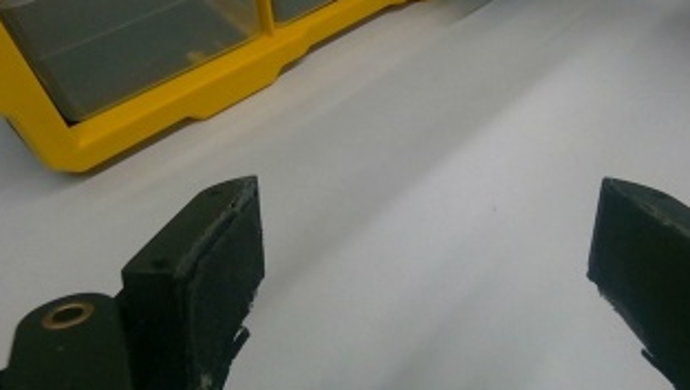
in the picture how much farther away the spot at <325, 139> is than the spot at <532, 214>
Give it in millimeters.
35 mm
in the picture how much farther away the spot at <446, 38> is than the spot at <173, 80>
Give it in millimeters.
64 mm
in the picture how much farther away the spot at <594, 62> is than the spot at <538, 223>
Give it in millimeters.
78 mm
